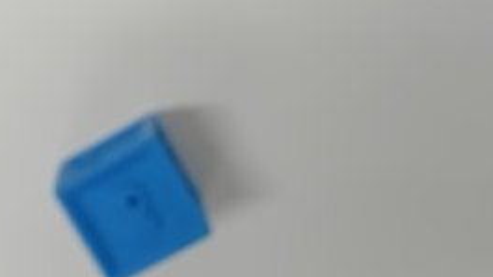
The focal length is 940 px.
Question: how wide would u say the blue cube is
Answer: ~55 millimetres

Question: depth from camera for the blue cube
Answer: ~420 millimetres

